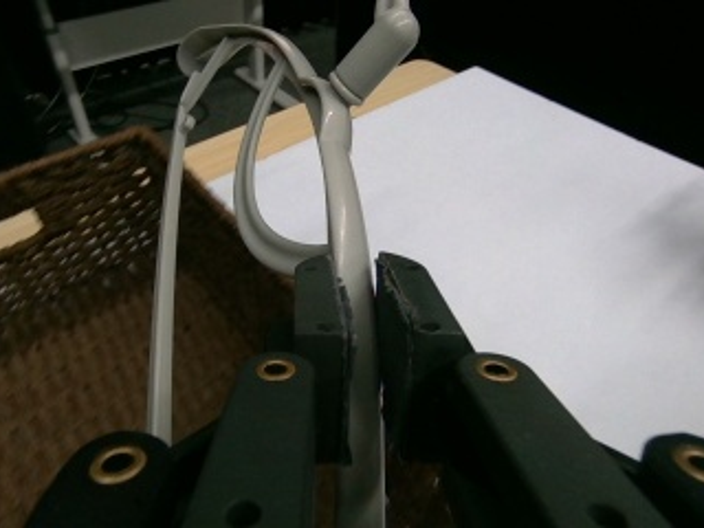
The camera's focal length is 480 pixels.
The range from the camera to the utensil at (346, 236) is 11.1 centimeters.
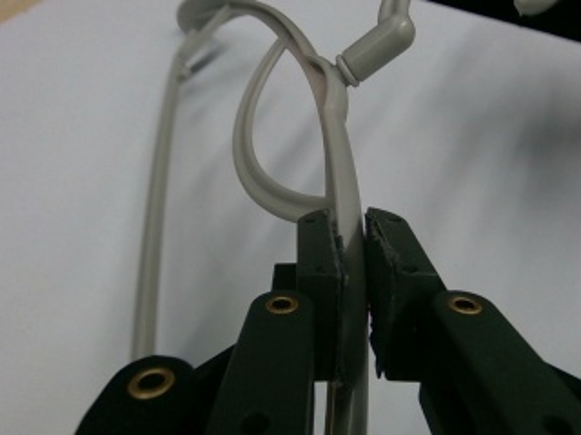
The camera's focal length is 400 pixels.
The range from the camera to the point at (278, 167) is 25.7 centimeters.
